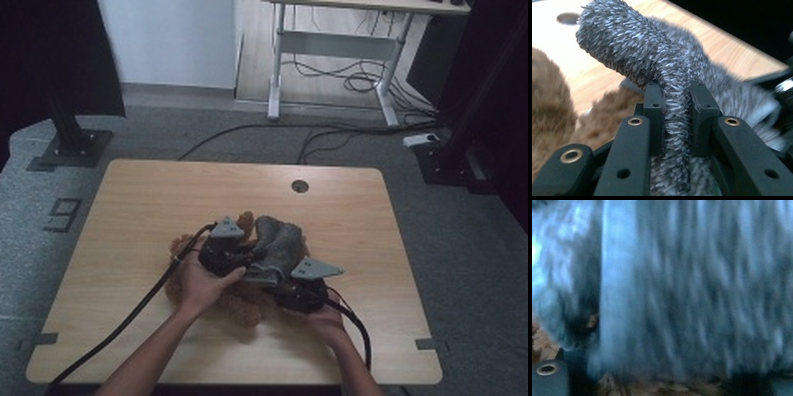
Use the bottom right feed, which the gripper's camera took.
**Give me the depth of the grey cloth at (x=732, y=271).
Options: 3.2 centimeters | 6.2 centimeters**
6.2 centimeters

**Checking: how far is the point at (x=781, y=229) from my camera right now?
Options: 6.0 centimeters | 0.7 centimeters | 1.4 centimeters | 2.9 centimeters**
6.0 centimeters

**Quick one: depth of the point at (x=594, y=347)?
Options: 4.5 centimeters | 7.7 centimeters | 13.3 centimeters**
7.7 centimeters

**Range to the point at (x=595, y=362)?
Options: 14.1 centimeters | 25.7 centimeters | 7.7 centimeters | 47.0 centimeters**
7.7 centimeters

**The point at (x=700, y=278) closer than 20 centimeters to the lens?
Options: No | Yes**
Yes

**Could you tell me how far apart the point at (x=594, y=347) and the grey cloth at (x=732, y=271) really are?
Options: 8.3 centimeters | 4.5 centimeters | 15.1 centimeters**
4.5 centimeters

**Give me the depth of the point at (x=722, y=368).
Options: 2.6 centimeters | 7.2 centimeters | 4.3 centimeters**
7.2 centimeters

**Range to the point at (x=620, y=323)?
Options: 13.5 centimeters | 29.0 centimeters | 6.3 centimeters**
6.3 centimeters

